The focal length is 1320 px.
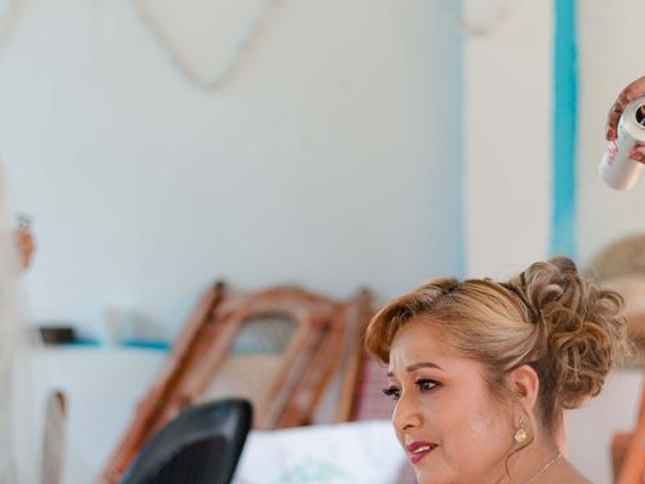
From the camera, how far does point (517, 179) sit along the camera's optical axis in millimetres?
3700

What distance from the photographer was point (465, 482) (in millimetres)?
1579

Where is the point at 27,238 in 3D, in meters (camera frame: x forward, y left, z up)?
(3.33, 0.75, 0.01)

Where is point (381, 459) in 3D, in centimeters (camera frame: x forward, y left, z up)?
(357, -16, -59)

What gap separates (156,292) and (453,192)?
1291mm

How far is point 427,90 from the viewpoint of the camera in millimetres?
4168

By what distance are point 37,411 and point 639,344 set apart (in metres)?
1.43

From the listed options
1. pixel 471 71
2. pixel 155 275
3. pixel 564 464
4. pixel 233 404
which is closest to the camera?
pixel 564 464

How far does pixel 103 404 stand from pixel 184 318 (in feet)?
1.61

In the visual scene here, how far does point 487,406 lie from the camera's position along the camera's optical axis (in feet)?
5.19

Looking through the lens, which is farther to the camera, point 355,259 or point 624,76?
point 355,259

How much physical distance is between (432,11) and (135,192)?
1404 millimetres

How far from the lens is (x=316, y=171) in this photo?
14.6 feet

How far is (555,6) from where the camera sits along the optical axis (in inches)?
142

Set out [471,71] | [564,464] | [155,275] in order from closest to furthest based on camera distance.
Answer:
1. [564,464]
2. [471,71]
3. [155,275]

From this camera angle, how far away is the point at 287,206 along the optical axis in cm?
454

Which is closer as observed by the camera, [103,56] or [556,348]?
[556,348]

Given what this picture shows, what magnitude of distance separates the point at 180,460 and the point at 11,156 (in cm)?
279

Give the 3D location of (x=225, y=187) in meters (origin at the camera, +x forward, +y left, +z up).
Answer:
(4.68, 0.34, 0.19)

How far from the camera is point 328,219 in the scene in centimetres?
444

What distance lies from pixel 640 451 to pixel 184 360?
6.36 feet

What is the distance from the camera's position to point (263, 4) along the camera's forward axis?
4554mm

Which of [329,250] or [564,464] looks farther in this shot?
[329,250]
